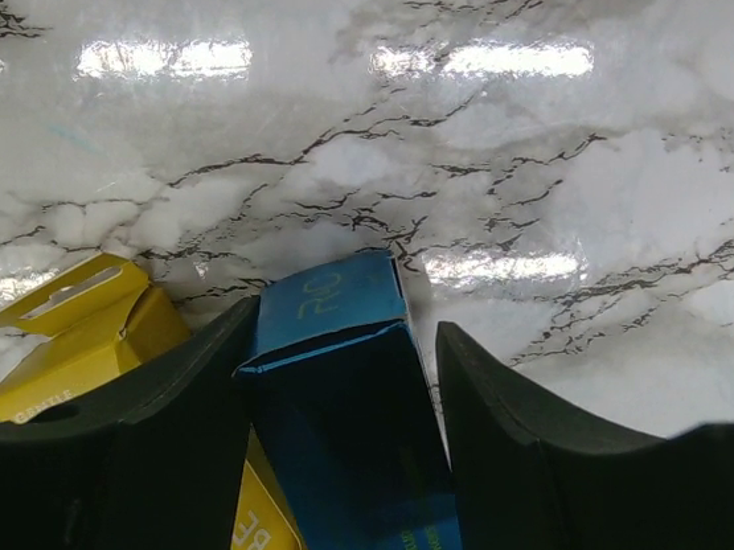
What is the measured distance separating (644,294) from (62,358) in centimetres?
16.9

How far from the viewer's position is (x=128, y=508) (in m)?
0.066

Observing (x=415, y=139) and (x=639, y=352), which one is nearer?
(x=415, y=139)

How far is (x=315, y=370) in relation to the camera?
0.112 meters

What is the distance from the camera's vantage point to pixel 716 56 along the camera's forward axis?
0.143 m

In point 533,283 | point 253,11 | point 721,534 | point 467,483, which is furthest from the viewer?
point 533,283

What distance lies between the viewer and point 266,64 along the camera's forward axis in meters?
0.133

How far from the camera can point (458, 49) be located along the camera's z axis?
0.136 m

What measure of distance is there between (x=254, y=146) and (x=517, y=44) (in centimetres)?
7.6

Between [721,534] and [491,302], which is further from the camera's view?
[491,302]

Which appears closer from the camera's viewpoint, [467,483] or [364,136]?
[467,483]

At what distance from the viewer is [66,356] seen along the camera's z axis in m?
0.121

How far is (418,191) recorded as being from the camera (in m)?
0.148

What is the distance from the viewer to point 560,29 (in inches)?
5.39

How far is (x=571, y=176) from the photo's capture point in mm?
151

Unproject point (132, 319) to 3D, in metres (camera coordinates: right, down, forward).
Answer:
(-0.056, 0.011, 0.125)

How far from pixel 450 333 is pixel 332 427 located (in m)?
0.038

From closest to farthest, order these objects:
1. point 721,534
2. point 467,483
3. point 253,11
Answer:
1. point 721,534
2. point 467,483
3. point 253,11

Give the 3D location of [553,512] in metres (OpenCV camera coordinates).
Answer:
(0.021, 0.026, 0.057)

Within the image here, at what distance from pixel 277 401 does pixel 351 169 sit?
0.067m

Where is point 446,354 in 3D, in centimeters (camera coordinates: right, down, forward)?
(2.0, 2.0, 12.9)

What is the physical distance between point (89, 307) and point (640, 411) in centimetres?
18.2

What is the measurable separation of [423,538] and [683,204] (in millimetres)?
125
